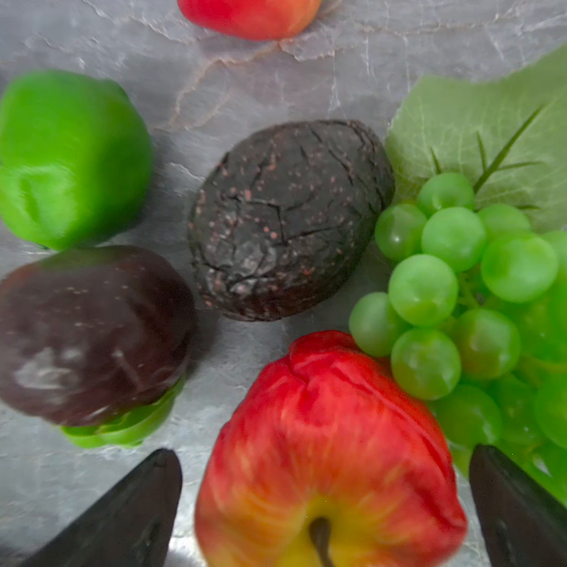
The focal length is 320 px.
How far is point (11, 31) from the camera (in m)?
0.166
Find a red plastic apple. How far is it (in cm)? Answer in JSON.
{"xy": [322, 442], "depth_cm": 6.9}
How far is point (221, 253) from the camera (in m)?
0.091
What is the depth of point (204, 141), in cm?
15.1
